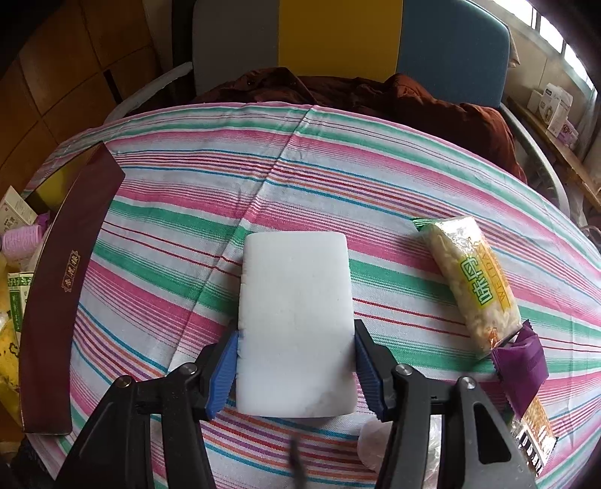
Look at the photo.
Placing cropped thumbnails of the white foam block near (295, 315) and the snack packet near (474, 253) side by side in their original left-to-right order, which would be at the left end, the snack packet near (474, 253) or the white foam block near (295, 315)?
[1] the snack packet
[2] the white foam block
2
If the white foam block near (295, 315) stays put and the snack packet near (474, 253) is nudged so they touch, which way is the snack packet near (474, 253) nudged, left or right, as the camera sees it?
[1] right
[2] left
2
